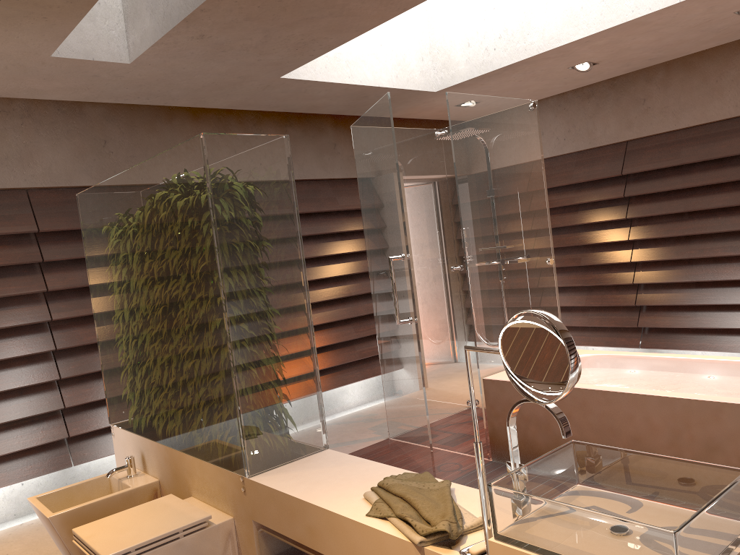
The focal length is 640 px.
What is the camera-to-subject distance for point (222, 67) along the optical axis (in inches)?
147

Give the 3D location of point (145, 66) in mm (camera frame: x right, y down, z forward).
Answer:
(-1241, -1169, 3543)

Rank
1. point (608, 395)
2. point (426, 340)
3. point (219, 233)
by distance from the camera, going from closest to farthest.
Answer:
point (219, 233) < point (608, 395) < point (426, 340)

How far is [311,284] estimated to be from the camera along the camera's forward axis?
5.47 meters

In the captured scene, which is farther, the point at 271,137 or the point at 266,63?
the point at 266,63

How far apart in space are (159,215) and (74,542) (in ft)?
4.06

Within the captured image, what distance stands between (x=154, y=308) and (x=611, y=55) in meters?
3.65

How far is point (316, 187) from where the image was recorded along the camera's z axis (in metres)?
5.59

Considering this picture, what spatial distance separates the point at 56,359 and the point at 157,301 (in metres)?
1.93

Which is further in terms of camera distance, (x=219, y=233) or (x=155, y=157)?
(x=155, y=157)

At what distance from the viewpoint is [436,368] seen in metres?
4.84

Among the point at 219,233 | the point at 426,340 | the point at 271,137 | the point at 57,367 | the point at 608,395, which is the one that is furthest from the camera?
the point at 426,340

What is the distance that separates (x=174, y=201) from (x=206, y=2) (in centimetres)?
100

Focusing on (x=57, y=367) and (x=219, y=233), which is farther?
(x=57, y=367)

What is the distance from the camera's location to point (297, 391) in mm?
2370

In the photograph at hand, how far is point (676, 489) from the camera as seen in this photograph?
1.42 metres

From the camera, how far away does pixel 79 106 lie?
4308mm

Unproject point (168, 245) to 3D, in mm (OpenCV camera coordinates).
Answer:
(-781, -125, 2488)

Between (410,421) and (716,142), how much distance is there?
3.27 m

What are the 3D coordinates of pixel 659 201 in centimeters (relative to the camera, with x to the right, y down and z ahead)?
(242, -64, 535)

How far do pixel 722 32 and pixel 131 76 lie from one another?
12.6ft

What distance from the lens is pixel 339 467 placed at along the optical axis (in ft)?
7.30

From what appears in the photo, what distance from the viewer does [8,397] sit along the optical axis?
156 inches
